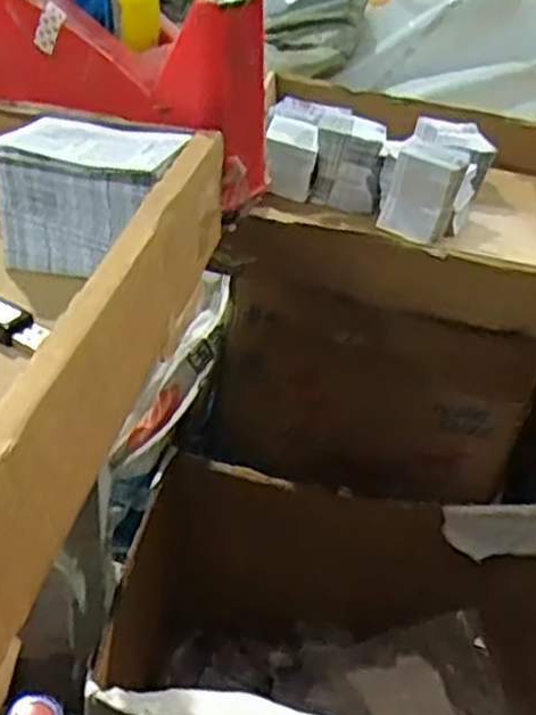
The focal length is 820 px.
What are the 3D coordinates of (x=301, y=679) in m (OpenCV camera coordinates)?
(0.037, 0.362, 0.916)

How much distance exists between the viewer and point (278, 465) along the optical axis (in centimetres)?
87.7

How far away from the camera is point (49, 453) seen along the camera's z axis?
0.238 meters

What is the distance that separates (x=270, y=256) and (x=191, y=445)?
308 mm

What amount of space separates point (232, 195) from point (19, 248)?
109 mm

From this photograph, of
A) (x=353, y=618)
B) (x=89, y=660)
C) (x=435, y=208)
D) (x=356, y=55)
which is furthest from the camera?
(x=356, y=55)

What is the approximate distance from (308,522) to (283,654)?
7.85 inches

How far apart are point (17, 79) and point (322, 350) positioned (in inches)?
16.39

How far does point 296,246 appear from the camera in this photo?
0.635 m

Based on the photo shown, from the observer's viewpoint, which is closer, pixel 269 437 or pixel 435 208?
pixel 435 208

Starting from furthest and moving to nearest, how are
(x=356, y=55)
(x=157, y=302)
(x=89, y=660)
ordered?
(x=356, y=55) > (x=89, y=660) > (x=157, y=302)

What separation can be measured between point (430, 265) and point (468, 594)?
419mm

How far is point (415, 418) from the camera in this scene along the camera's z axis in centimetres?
79.9

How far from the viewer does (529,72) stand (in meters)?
1.284

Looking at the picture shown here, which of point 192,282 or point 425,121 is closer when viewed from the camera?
point 192,282

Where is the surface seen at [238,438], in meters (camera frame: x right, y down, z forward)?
(-0.032, 0.087, 0.874)

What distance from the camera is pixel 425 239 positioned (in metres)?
0.765

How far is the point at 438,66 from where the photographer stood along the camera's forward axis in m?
1.410

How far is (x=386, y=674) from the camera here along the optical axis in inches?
32.25

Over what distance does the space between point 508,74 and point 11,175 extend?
3.598 feet

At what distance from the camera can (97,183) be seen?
344mm

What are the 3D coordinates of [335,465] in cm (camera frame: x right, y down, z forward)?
(7.0, 11.2, 85.6)

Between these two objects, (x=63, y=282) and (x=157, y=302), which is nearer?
(x=157, y=302)
